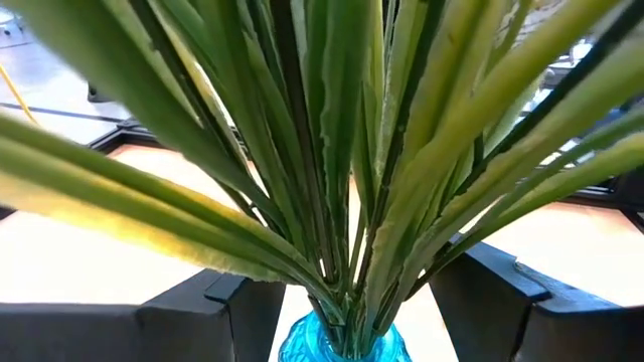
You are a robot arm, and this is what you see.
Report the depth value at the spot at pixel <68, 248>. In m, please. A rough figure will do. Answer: 0.32 metres
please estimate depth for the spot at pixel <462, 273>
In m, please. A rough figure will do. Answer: 0.08 metres
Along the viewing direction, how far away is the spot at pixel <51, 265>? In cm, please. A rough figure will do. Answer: 30 centimetres
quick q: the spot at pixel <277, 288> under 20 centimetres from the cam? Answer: yes
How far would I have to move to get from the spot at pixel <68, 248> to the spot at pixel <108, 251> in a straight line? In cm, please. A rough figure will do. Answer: 4 centimetres
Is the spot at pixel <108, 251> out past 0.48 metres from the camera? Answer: no
